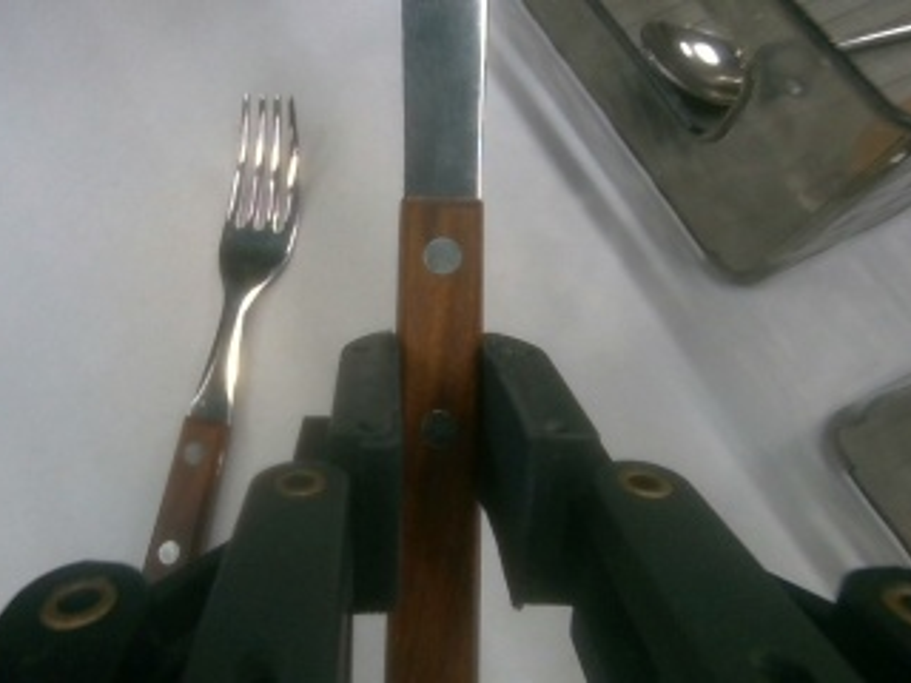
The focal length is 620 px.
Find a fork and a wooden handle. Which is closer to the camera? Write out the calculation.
Fork: at (266, 194), depth ~ 20.9 cm
Wooden handle: at (186, 510), depth ~ 17.2 cm
Compare the depths: 17.2 < 20.9
Closer to the camera: wooden handle
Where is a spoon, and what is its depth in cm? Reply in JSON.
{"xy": [696, 58], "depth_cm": 16.0}
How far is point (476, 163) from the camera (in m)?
0.09
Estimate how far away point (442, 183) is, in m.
0.09
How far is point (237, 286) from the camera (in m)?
0.20
